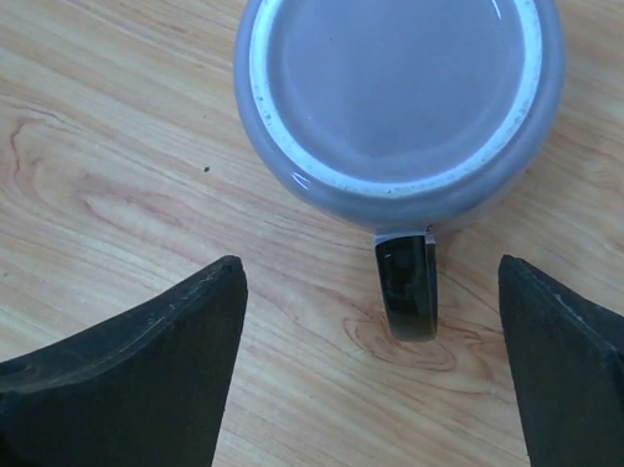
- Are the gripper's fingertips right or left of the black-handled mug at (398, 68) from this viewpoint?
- left
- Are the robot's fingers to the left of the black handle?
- yes
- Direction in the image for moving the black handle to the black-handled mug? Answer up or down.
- up
